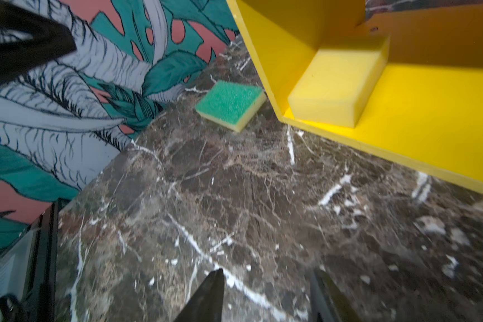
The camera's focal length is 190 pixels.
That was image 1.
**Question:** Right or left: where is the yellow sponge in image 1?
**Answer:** right

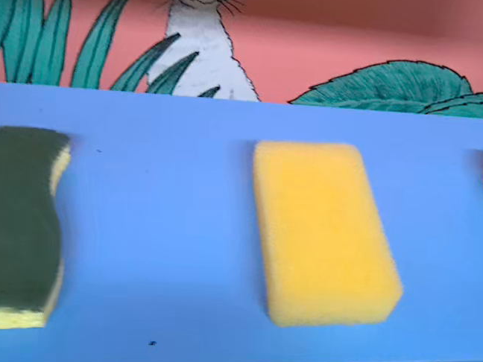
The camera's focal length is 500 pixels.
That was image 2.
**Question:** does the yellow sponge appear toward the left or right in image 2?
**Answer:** right

